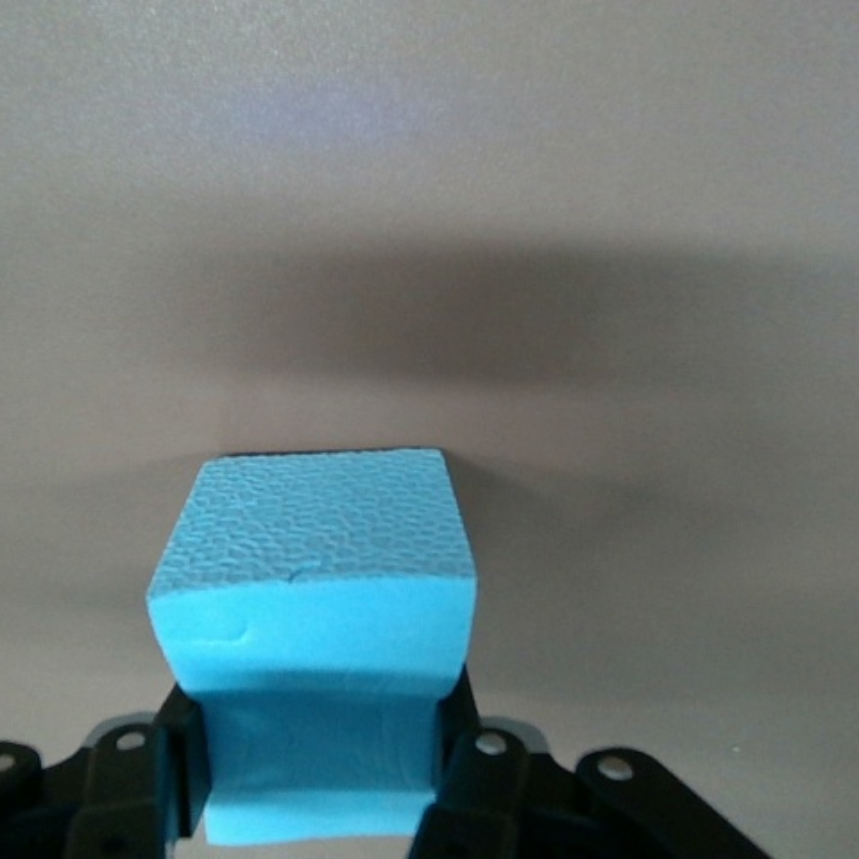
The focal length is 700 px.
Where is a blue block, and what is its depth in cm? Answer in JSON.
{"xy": [312, 591], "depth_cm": 12.1}
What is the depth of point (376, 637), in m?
0.124
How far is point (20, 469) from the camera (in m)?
0.189
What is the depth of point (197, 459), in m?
0.186
